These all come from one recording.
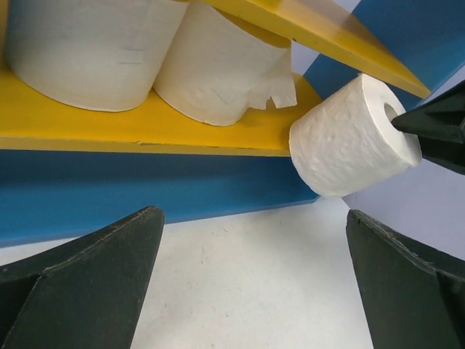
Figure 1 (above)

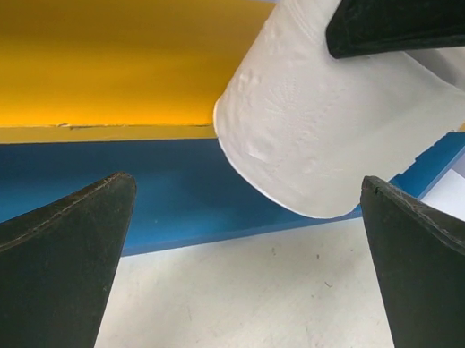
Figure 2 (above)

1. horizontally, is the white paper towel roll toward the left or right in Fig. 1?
right
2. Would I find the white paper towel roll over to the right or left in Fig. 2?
right
